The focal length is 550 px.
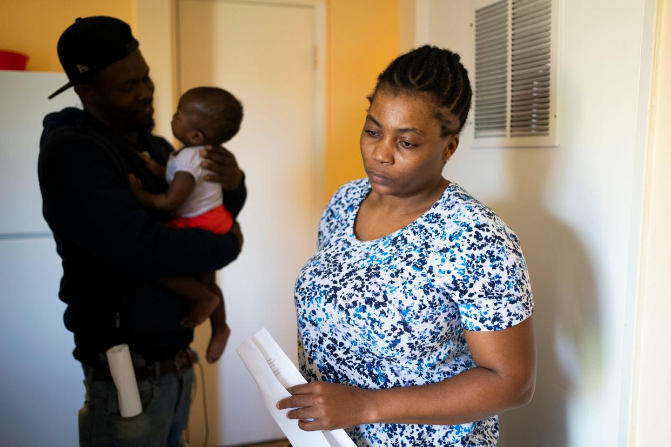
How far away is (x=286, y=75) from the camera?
3.00 m

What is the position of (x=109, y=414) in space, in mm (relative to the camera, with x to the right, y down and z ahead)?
(-611, 519, 1493)

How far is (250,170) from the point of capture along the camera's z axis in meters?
3.03

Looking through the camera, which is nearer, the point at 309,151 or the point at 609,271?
the point at 609,271

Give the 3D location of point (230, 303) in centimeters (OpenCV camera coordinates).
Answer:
(-58, 44, 306)

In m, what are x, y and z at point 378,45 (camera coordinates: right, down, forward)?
(0.24, -1.00, 3.10)

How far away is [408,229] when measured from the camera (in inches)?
43.8

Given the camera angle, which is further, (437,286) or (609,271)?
(609,271)

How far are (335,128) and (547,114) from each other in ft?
5.82

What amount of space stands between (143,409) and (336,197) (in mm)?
792

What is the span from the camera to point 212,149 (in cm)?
173

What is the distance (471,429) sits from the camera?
3.67 feet

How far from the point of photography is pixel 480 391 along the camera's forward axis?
1.00 m

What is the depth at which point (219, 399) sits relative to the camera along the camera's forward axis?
10.2ft

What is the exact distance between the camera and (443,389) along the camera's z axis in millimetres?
1023

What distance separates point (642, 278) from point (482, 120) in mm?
676

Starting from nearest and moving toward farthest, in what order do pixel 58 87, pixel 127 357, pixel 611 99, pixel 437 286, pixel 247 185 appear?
pixel 437 286 → pixel 611 99 → pixel 127 357 → pixel 58 87 → pixel 247 185

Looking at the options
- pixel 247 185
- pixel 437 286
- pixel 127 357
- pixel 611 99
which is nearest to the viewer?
pixel 437 286

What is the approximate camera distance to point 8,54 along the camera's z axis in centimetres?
231

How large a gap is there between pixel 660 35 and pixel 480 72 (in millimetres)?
594

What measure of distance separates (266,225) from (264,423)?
1.16m

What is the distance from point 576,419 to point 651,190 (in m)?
0.60

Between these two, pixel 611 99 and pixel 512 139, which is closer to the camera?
pixel 611 99
